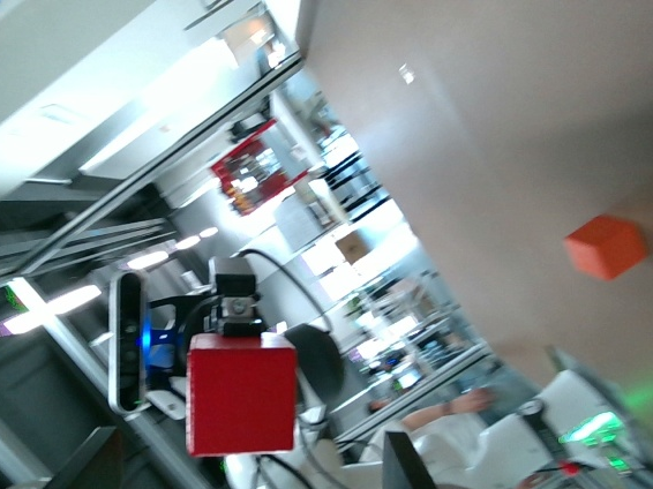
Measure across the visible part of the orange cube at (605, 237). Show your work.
True span ≈ 6.9 cm
Endpoints: (593, 218), (627, 270)
Apparent span = √((627 − 593)² + (270 − 218)²) = 62 px
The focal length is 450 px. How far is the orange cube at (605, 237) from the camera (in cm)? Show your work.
Distance from the camera = focal length × true span / apparent span = 450 × 6.9 / 62 = 50.1 cm
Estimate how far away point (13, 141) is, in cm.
281.7
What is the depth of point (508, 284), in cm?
97.5
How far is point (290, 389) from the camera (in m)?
0.24
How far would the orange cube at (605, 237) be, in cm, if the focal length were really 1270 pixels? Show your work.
Distance from the camera = focal length × true span / apparent span = 1270 × 6.9 / 62 = 141.3 cm
